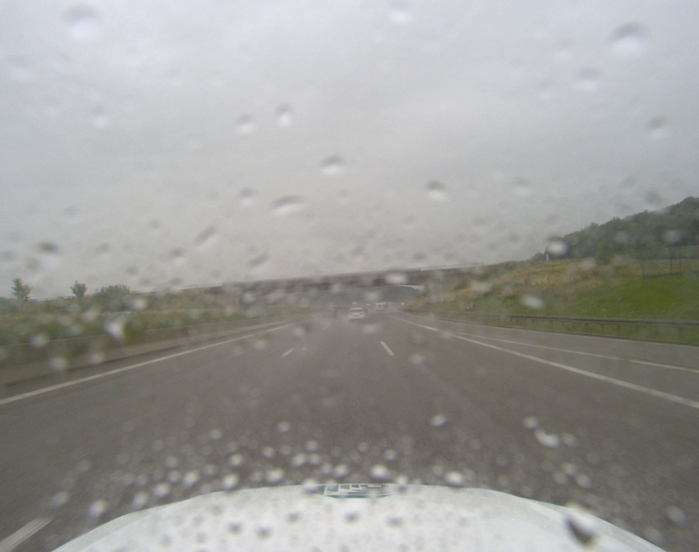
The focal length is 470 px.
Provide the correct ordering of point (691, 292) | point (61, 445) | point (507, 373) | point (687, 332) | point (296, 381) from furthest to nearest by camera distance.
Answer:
point (691, 292), point (687, 332), point (507, 373), point (296, 381), point (61, 445)

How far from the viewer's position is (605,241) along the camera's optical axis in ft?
182

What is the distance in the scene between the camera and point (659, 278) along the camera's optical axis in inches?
1171

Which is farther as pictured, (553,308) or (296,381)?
(553,308)

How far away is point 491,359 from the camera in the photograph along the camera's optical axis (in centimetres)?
1323

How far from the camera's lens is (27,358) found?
10448mm

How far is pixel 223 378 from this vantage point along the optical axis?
10.3 meters

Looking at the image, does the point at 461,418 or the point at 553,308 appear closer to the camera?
the point at 461,418

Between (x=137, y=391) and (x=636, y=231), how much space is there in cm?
4862

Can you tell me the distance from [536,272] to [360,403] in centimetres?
7762

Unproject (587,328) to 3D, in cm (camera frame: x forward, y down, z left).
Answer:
(2565, 284, -1284)

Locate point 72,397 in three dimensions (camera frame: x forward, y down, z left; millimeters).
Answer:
(8236, 2142, 4928)

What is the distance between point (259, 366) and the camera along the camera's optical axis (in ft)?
41.2

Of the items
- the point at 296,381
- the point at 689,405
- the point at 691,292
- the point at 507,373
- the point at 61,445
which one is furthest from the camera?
the point at 691,292

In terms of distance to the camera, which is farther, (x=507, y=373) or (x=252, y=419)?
(x=507, y=373)

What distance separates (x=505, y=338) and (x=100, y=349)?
16.4m

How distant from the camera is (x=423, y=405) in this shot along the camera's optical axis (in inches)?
283

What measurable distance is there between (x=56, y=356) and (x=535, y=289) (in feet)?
136

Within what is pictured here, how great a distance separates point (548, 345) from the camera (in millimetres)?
16957

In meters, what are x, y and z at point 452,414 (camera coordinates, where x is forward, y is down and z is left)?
(6.61, 1.94, -1.44)

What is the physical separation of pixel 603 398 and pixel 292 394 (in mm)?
5157

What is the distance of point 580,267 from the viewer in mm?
73342

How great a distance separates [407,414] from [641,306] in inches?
1009
